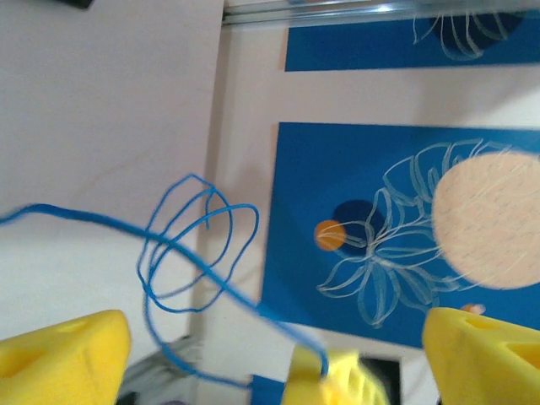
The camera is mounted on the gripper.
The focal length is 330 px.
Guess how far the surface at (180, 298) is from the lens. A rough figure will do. 65 cm
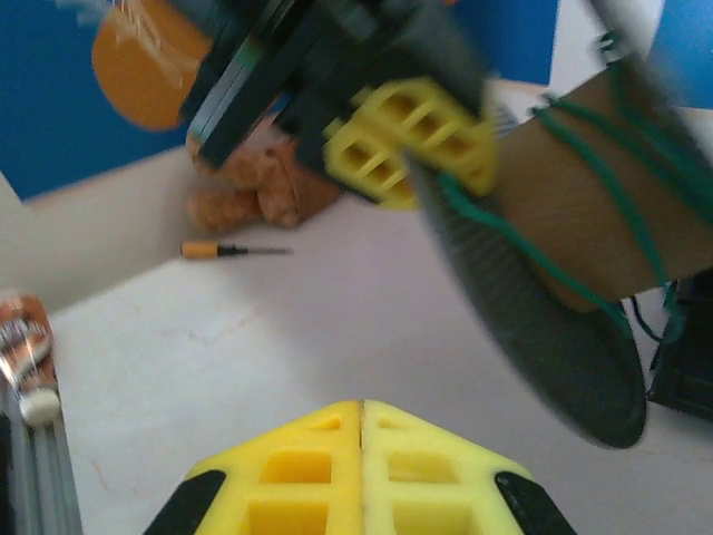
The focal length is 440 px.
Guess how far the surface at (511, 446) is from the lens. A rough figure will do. 34 cm
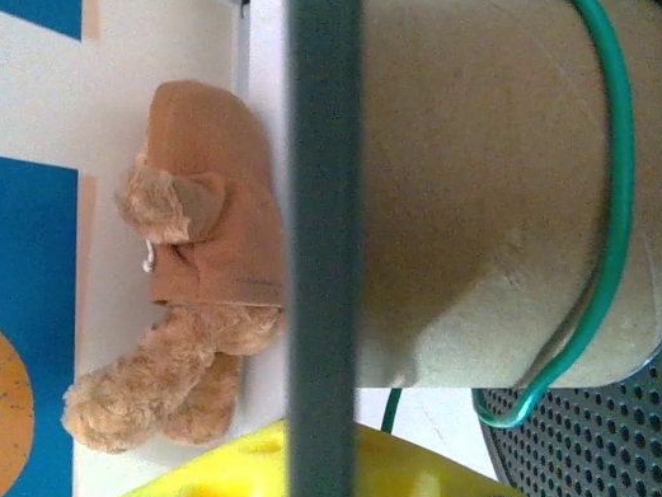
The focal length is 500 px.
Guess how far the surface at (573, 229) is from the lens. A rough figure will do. 8 cm
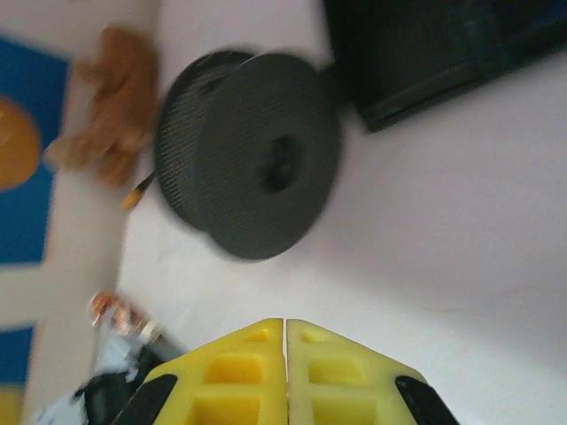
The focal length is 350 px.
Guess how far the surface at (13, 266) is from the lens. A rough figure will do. 66 cm
